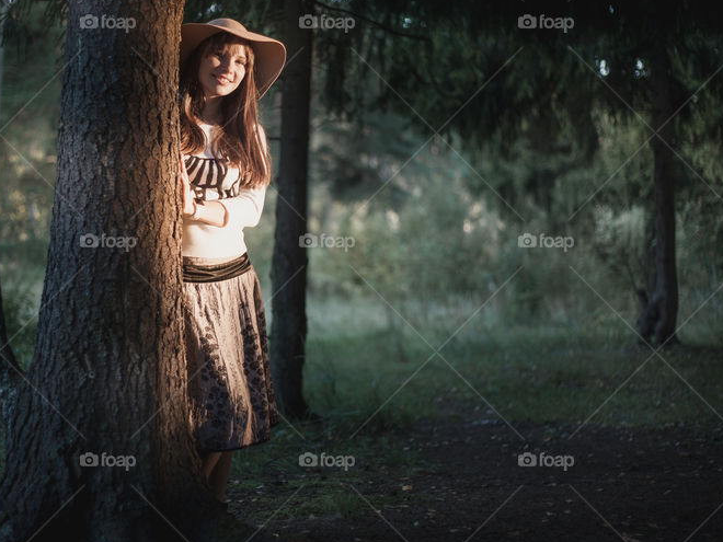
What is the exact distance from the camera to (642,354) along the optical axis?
9.76 meters

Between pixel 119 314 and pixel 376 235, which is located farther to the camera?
pixel 376 235

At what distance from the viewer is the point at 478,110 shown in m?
9.74

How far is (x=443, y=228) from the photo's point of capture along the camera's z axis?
59.6ft

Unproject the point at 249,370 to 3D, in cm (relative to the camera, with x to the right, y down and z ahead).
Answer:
(-54, 48, 373)

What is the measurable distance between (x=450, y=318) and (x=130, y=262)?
10946 millimetres

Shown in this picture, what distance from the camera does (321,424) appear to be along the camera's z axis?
683 centimetres

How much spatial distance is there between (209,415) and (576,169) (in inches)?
459

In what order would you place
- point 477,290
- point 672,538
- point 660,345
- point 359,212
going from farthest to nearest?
point 359,212, point 477,290, point 660,345, point 672,538

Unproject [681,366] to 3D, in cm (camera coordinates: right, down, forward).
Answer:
(352, 105, 890)

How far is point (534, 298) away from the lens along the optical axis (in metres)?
14.5

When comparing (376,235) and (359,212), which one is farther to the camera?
(359,212)

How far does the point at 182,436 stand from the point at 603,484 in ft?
10.1

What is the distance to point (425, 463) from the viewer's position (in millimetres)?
5912

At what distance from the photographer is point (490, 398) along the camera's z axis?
841 cm

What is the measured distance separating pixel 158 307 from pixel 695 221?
9.05m

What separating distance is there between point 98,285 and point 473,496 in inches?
113

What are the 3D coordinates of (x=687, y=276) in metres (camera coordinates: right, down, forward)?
(4.35, 0.07, 10.83)

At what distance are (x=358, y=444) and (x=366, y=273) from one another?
12936 millimetres

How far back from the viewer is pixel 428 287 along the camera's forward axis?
1742cm

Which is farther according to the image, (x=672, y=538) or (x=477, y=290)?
(x=477, y=290)

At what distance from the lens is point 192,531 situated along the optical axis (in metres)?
3.26

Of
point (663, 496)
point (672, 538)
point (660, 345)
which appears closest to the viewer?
point (672, 538)
